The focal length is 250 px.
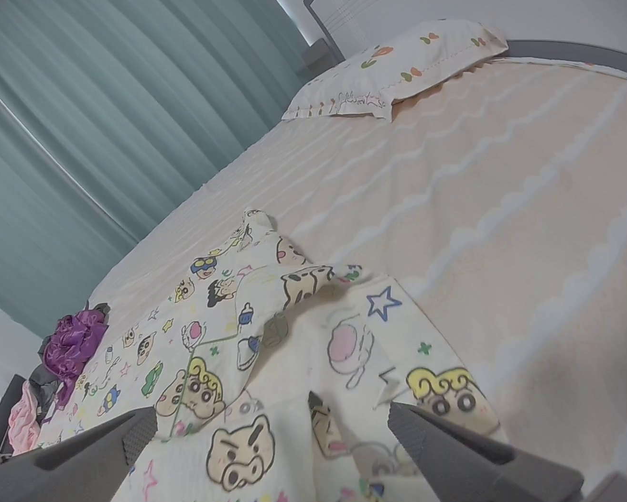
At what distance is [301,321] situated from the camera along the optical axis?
0.175m

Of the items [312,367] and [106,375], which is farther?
[106,375]

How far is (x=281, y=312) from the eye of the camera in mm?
163

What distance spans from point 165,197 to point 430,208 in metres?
1.587

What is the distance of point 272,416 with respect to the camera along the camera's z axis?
0.114 m

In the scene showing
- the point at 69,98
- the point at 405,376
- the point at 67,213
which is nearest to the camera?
the point at 405,376

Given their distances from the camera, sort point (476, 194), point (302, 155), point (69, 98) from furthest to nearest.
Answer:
point (69, 98)
point (302, 155)
point (476, 194)

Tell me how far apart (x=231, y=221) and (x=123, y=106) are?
135.8 centimetres

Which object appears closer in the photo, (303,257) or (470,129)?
(303,257)

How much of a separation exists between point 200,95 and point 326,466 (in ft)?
5.396

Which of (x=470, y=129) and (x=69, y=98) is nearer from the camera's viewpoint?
(x=470, y=129)

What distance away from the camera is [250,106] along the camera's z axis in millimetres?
1361

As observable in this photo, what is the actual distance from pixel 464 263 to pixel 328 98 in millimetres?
646

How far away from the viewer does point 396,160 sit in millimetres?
294

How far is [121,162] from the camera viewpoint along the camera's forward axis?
1200 mm

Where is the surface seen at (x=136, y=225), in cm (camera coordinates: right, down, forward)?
(-115.4, -20.5, 138.1)

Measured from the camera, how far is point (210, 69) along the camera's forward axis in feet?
3.881

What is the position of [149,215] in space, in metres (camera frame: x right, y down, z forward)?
(-1.046, -0.260, 1.391)

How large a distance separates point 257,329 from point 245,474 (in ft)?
0.300

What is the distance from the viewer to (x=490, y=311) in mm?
125

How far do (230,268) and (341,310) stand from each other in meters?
0.173

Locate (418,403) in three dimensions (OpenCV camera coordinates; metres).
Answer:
(0.056, 0.073, 0.107)

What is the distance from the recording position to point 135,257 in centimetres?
95.1
